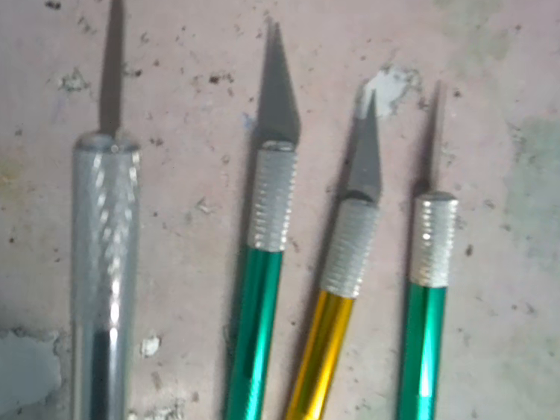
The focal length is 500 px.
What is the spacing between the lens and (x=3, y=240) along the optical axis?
3.34 inches

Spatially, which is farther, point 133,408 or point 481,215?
point 481,215

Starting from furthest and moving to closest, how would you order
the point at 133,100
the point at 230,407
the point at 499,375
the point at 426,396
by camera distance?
the point at 499,375
the point at 426,396
the point at 230,407
the point at 133,100

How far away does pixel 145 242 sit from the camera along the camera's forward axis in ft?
0.334

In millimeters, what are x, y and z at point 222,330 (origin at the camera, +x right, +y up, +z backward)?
(-13, -26, -116)

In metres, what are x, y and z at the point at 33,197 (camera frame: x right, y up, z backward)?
(-0.046, 0.002, -0.087)

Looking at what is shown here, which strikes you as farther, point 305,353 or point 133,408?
point 305,353

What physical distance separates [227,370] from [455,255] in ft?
0.214

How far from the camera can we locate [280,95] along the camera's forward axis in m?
0.113

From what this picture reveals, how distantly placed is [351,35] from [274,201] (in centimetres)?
3.7

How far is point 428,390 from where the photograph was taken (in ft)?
0.477

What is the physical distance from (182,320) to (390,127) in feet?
0.205

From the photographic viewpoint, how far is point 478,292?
157mm

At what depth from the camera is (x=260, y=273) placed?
11.5cm

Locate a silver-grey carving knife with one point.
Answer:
(107, 254)

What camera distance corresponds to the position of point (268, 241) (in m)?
0.114

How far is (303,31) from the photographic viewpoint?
0.369 feet

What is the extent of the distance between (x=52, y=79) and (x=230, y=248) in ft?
0.168
